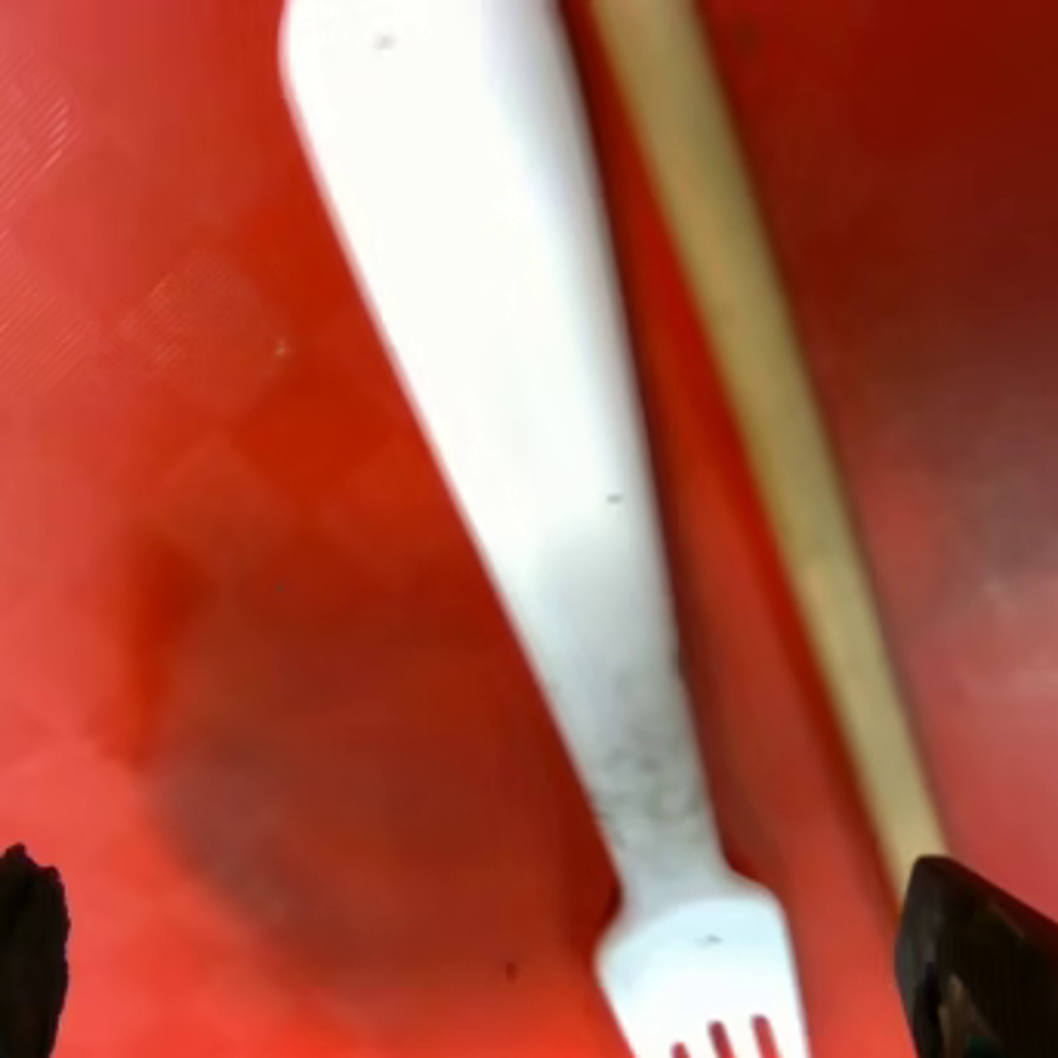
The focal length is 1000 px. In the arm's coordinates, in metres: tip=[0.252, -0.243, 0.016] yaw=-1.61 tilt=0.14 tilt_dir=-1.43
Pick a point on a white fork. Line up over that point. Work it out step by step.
White fork: at (430, 81)
Going straight down, the gripper lands at: (447, 766)
Error right in the image ≈ -0.002 m
Error up in the image ≈ 0.071 m
Image right, in the arm's axes = (cos(yaw), sin(yaw)) = (cos(-1.61), sin(-1.61)) = (-0.039, -0.999)
Image up, in the arm's axes = (-sin(yaw), cos(yaw)) = (0.999, -0.039)
Move = error right * image right + error up * image up = -0.002 * (-0.039, -0.999) + 0.071 * (0.999, -0.039) = (0.071, -0.001) m
New position = tip + move = (0.252, -0.243) + (0.071, -0.001) = (0.323, -0.244) m
Length of the move = sqrt(0.071^2 + (-0.001)^2) = 0.071 m
Lined up before moving (within 0.02 m)? 0.071 >= 0.02, so no
